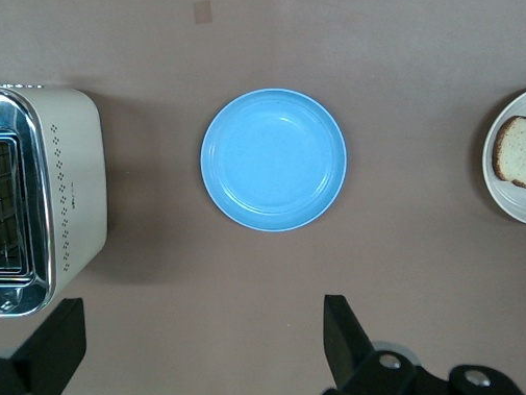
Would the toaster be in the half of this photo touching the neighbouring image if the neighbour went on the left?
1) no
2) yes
2
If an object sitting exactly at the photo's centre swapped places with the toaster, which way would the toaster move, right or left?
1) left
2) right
2
